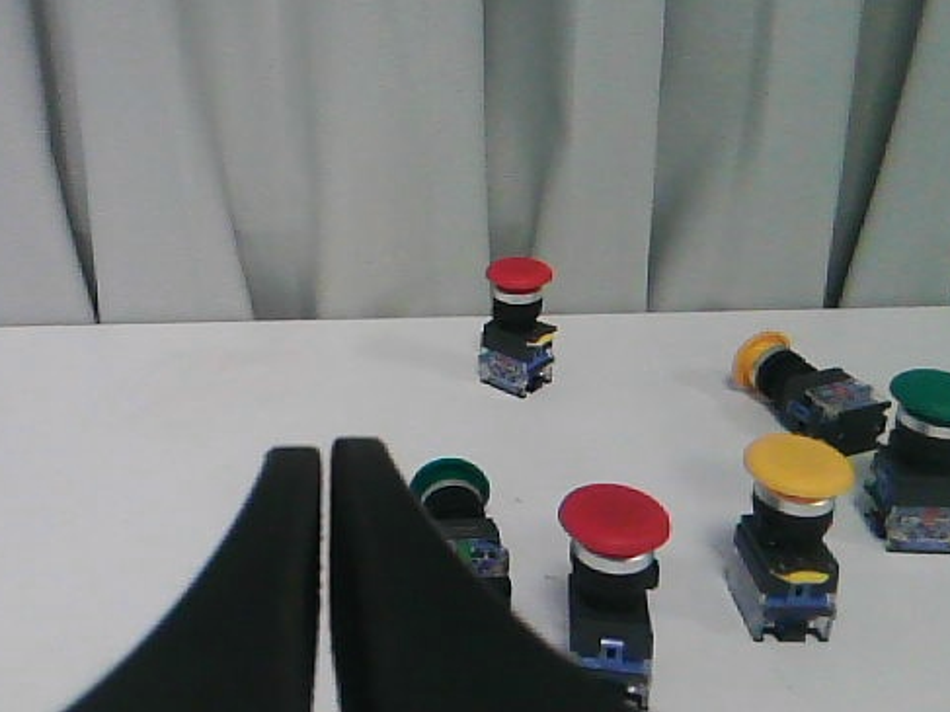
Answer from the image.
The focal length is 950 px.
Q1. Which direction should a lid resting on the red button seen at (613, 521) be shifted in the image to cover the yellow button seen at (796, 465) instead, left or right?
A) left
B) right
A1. B

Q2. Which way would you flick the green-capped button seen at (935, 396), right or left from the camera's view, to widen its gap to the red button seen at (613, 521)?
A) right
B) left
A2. A

